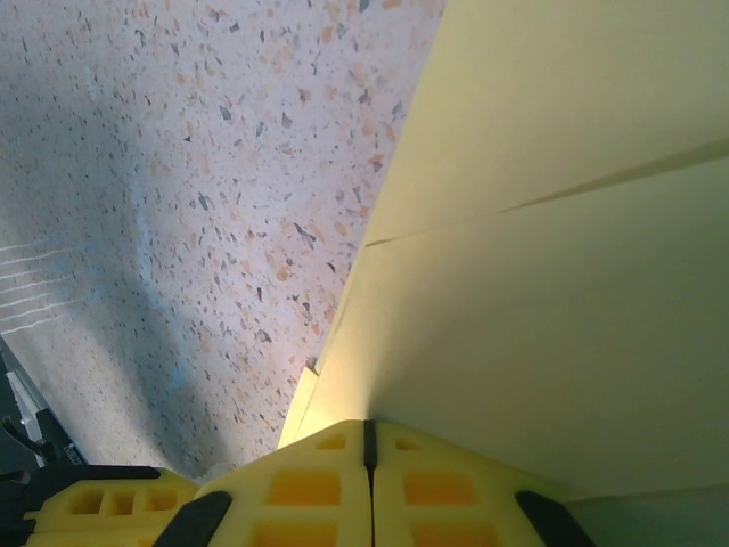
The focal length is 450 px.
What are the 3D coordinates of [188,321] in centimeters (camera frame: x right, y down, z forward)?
(-5.8, 1.4, 14.4)

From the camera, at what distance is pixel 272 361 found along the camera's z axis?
11.5 centimetres

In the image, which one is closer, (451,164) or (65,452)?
(451,164)

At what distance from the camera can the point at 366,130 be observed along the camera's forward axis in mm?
74

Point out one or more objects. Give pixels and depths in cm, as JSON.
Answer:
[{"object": "layered paper", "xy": [547, 285], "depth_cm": 6.1}]

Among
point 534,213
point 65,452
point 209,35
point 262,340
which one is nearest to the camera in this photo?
point 534,213

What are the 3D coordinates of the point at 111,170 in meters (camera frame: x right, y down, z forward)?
(-0.089, -0.037, 0.154)

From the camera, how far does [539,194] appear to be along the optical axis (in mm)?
58

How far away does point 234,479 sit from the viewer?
0.217ft

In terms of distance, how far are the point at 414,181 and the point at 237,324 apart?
73 mm

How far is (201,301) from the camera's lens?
13.4 cm

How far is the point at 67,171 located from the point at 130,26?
98 millimetres

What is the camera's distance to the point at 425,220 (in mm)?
71

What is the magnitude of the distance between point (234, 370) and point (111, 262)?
89 mm

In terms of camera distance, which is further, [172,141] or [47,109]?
[47,109]

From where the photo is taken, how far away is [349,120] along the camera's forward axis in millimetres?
76

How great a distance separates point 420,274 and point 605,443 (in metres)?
0.036

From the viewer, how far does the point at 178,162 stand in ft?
0.392
